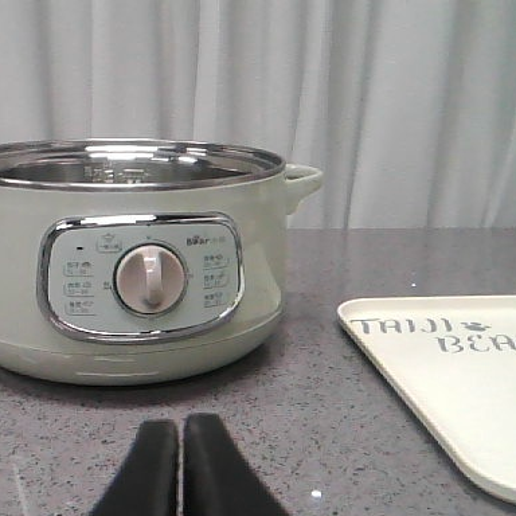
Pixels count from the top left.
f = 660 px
Before grasping, the arm should get the pot located at <112, 261> into the image centre. Should the camera yaw right or left? Answer in JSON. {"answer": "left"}
With the least rotation, the arm should get the pot located at <112, 261> off the edge of the image. Should the camera yaw right or left? Answer in JSON. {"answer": "right"}
